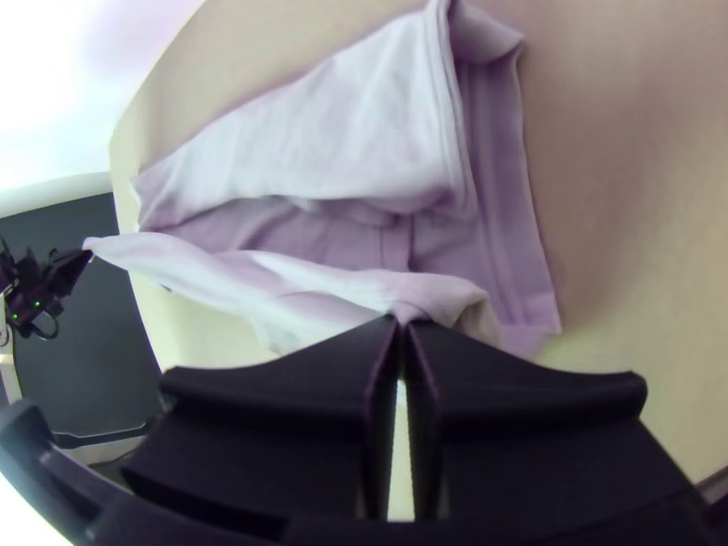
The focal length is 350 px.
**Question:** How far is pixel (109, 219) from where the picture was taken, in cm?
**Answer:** 145.4 centimeters

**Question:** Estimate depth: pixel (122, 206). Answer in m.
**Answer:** 0.658 meters

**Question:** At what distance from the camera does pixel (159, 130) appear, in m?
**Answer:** 0.413 meters

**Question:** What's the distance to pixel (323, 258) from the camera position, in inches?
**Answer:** 9.1 inches

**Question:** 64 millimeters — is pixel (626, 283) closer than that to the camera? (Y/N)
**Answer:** N

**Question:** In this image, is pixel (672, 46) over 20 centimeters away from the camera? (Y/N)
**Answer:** N

